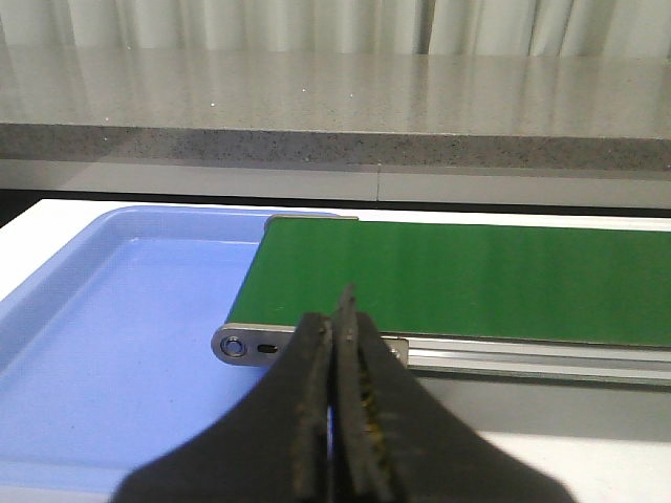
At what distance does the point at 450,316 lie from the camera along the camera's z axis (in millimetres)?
315

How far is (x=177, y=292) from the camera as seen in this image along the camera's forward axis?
452 mm

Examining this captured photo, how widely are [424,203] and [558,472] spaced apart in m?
0.368

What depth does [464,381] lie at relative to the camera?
14.33 inches

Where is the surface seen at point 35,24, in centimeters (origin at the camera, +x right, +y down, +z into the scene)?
(-66.0, -44.6, 113.5)

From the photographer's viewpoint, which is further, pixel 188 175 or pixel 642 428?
pixel 188 175

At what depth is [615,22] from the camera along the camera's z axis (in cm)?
107.5

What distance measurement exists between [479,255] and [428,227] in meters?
0.055

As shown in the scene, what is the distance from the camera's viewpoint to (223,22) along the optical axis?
110.2 cm

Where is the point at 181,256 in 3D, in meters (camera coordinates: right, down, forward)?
(-0.153, 0.028, 0.511)

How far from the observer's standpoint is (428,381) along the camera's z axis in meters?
0.372

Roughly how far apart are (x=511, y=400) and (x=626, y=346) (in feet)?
0.288

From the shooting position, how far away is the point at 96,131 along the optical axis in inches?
23.43

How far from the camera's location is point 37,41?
45.39 inches

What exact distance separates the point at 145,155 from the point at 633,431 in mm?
542

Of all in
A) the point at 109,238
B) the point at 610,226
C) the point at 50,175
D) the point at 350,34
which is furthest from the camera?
the point at 350,34

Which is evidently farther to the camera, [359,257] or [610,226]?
[610,226]

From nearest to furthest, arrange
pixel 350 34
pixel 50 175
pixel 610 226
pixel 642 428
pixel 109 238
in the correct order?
pixel 642 428
pixel 109 238
pixel 610 226
pixel 50 175
pixel 350 34

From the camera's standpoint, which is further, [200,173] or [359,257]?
[200,173]

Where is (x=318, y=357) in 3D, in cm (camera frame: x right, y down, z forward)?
(-0.3, 2.4, 9.6)

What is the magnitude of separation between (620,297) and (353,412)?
0.309 metres

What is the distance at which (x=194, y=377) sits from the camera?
1.174 ft

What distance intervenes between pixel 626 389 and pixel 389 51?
922 millimetres
